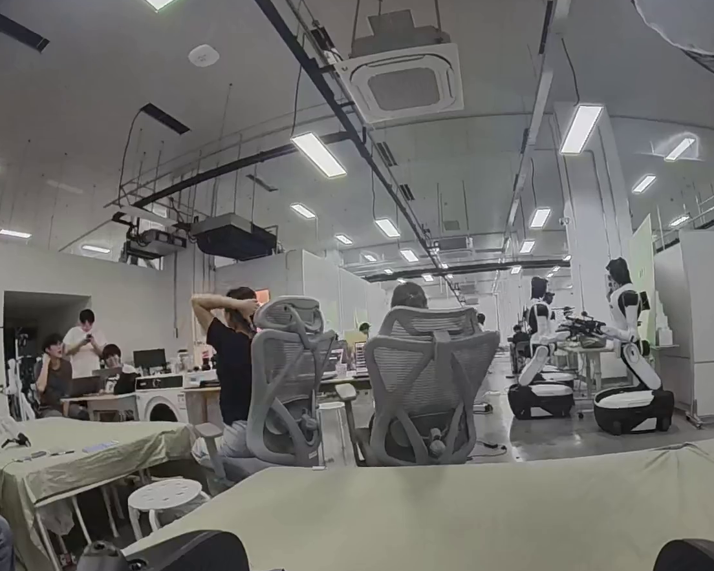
[request] What depth would a depth sensor at the camera report for the spot at (367, 496)? Measure in m.
[reply] The depth is 0.94 m.
[request] Is the spot at (590, 146) in excess of 13 m from the lens? Answer yes or no.
[reply] no
[request] Tell me the distance between the camera and the spot at (437, 199). Measure in m.
[reply] 8.34 m from the camera.
[request] How far does the camera sit from the spot at (281, 179)? Measure in m.
[reply] Estimated at 7.77 m.
[request] Compared with the spot at (414, 560), is the spot at (434, 477) closer to the camera? Answer yes or no.
[reply] no
[request] Give the depth of the spot at (255, 216) relative to the camera. Measure in m.
[reply] About 7.84 m.
